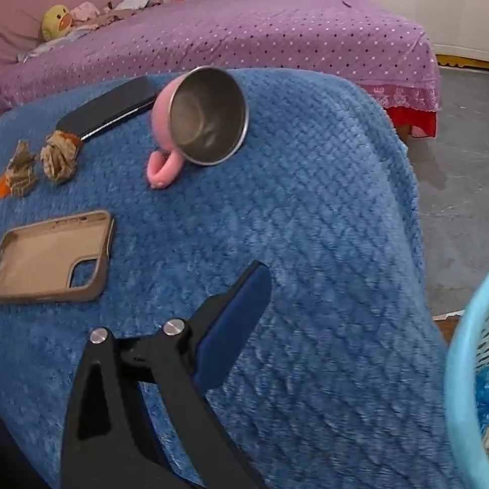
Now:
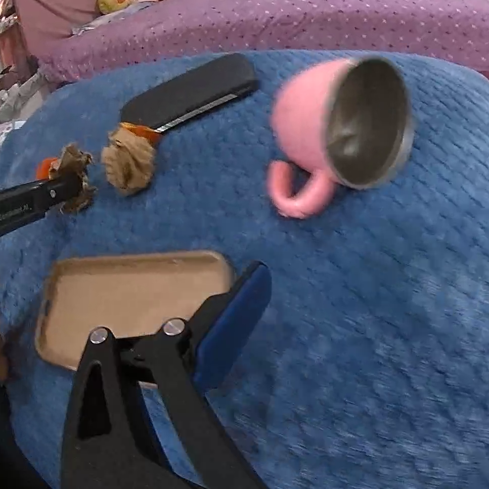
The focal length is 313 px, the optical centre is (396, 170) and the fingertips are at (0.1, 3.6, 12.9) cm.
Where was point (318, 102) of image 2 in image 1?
[167, 102]
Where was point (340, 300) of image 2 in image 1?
[174, 236]
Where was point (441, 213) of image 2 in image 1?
[253, 177]
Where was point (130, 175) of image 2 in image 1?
[59, 168]
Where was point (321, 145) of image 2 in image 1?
[170, 133]
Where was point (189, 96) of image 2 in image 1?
[106, 111]
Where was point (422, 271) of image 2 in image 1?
[228, 215]
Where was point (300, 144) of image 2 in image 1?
[162, 135]
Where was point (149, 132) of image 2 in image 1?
[75, 138]
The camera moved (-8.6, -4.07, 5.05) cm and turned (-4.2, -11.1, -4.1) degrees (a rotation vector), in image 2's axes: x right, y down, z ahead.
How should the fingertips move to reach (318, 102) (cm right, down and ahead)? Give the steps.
Same point in image 1: (167, 102)
Lens distortion: too large to triangulate
Depth ≈ 15.4 cm
Right of the camera ≈ -4.0 cm
Down from the camera ≈ -3.5 cm
Offset = (right, down, depth) - fingertips = (-4.0, -3.5, 15.4) - (0.1, 3.6, 12.9) = (-4.1, -7.1, 2.5) cm
Between the fingers? no
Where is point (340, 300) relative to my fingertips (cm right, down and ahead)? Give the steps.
Same point in image 1: (174, 236)
Lens distortion: significant, but it mostly cancels in the depth
Corrected for the turn = (174, 236) rotated by (4.2, 11.1, 4.1) degrees = (254, 195)
Parallax in y = 195 - 300 = -105 px
Pixels from centre = 195 - 170 = 25 px
Depth = (focal length × move down - pixels from centre × move ahead) / parallax = (313 × (-4.07) - 25 × 5.05) / (-105) = (-1273.91 - 126.25) / (-105) = -1400.16 / (-105) = 13.3 cm
Right of the camera ≈ -2.6 cm
Down from the camera ≈ 6.0 cm
Offset = (right, down, depth) - fingertips = (-2.6, 6.0, 13.3) - (0.1, 3.6, 12.9) = (-2.7, 2.4, 0.4) cm
Between the fingers? no
